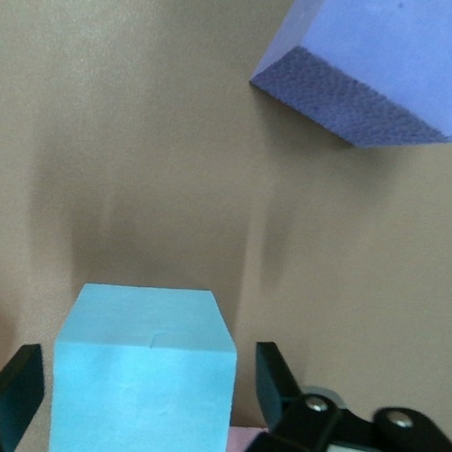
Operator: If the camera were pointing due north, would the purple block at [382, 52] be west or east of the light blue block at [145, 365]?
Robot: east
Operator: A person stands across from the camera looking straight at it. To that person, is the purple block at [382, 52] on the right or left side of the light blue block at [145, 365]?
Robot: left
